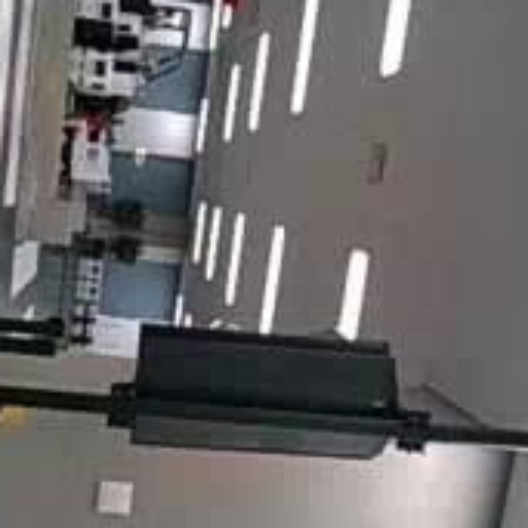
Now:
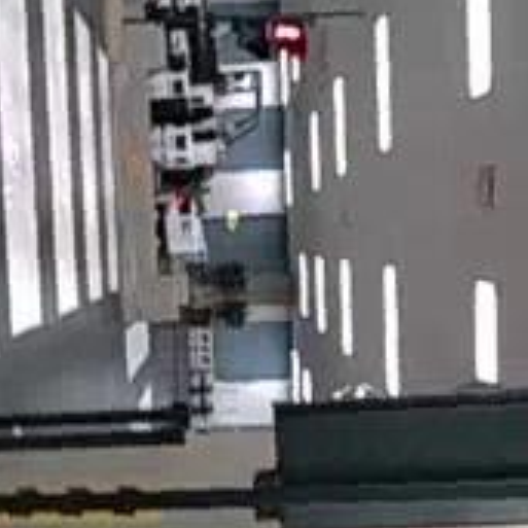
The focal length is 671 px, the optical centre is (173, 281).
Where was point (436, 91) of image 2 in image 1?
[353, 64]
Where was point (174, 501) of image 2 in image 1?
[34, 401]
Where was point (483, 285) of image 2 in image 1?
[358, 255]
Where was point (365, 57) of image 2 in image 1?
[294, 17]
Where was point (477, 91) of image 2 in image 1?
[387, 70]
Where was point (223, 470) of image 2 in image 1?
[89, 386]
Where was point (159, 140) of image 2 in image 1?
[78, 62]
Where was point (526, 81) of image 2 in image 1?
[430, 70]
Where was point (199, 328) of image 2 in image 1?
[90, 259]
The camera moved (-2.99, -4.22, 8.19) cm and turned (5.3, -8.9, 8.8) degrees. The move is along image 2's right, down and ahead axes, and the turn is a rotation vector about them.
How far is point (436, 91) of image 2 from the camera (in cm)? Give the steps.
In image 1: (353, 64)
Lens distortion: small
Corrected for the turn = (353, 64) rotated by (-5.3, 8.9, -8.8) degrees = (431, 88)
Shift in x = 431 − 436 = -5 px, too small to triangulate
Estimated depth ≈ 495.1 cm
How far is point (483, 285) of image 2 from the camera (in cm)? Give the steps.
In image 1: (358, 255)
Lens distortion: small
Corrected for the turn = (358, 255) rotated by (-5.3, 8.9, -8.8) degrees = (474, 279)
Shift in x = 474 − 483 = -9 px, too small to triangulate
Estimated depth ≈ 420.5 cm
